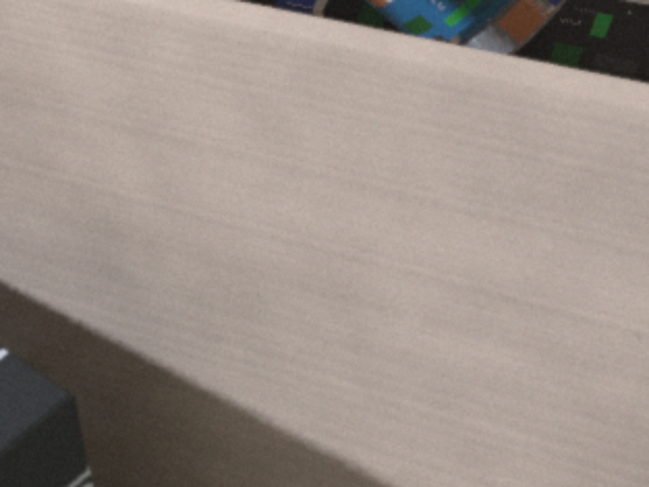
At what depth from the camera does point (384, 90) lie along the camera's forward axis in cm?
26.9

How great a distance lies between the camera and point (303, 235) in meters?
0.303

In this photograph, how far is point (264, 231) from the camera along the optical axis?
306 mm

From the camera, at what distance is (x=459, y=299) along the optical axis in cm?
29.7

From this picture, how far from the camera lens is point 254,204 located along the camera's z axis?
0.302 metres
